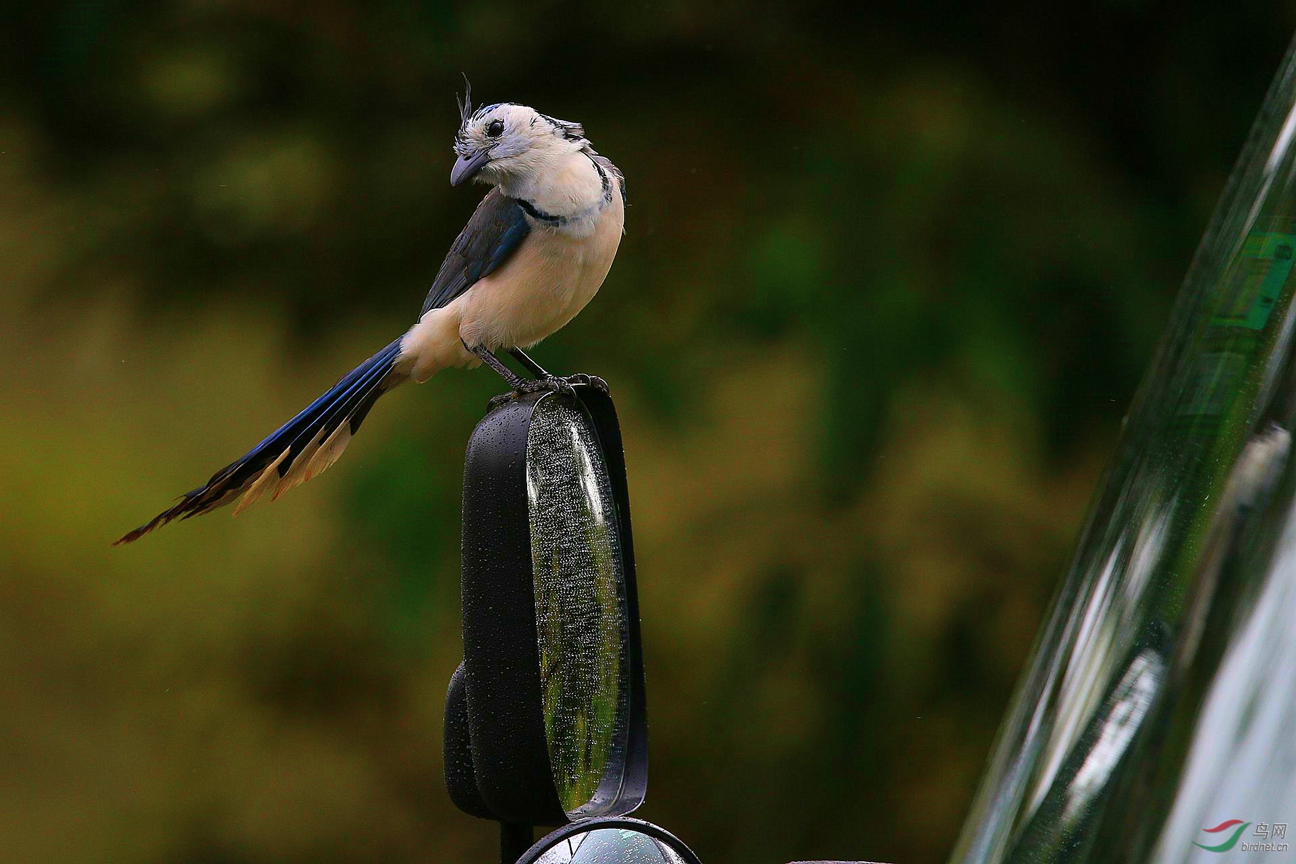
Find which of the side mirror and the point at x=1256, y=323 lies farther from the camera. side mirror
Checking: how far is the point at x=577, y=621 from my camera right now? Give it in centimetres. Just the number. 106.4
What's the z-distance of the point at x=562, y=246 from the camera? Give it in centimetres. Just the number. 152.4
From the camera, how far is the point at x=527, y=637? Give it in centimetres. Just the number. 98.9
